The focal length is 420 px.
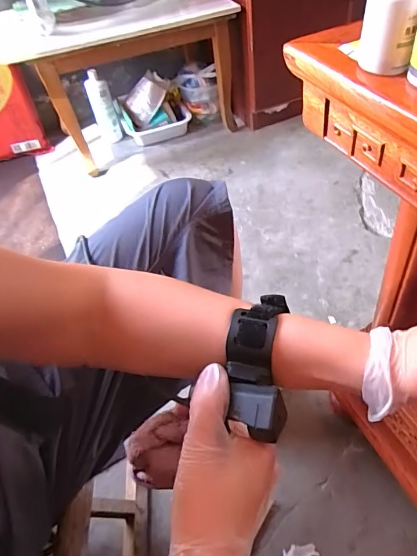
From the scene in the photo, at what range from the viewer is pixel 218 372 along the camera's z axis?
1.033 feet

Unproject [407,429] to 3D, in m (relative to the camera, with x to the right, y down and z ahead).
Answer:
(0.327, 0.243, 0.681)

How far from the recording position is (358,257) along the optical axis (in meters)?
1.115

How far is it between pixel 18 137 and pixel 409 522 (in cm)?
164.3

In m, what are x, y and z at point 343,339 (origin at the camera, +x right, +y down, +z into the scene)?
(0.099, 0.043, 0.300)

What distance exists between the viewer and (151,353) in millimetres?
359

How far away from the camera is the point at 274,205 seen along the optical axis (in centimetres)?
130.3

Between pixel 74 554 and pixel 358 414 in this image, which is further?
pixel 358 414

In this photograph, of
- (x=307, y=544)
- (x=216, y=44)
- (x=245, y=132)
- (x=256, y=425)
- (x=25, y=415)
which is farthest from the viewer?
(x=245, y=132)

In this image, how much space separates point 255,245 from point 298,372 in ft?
2.978

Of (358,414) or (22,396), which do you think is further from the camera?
(358,414)

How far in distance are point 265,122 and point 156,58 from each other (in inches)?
19.53

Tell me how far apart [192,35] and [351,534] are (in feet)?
4.420

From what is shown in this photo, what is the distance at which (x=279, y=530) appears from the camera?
2.561 feet

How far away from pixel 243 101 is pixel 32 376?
4.479 ft

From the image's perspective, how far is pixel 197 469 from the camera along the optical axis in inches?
11.44

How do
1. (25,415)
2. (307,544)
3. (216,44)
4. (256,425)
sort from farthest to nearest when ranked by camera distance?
(216,44), (307,544), (25,415), (256,425)

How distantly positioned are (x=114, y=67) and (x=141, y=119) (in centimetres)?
27.2

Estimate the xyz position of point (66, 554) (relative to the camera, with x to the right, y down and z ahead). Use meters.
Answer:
(-0.153, 0.302, 0.528)

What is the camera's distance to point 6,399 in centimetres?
47.6

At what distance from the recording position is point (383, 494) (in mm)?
783

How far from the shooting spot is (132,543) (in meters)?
0.795

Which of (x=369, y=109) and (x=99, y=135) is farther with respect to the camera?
(x=99, y=135)
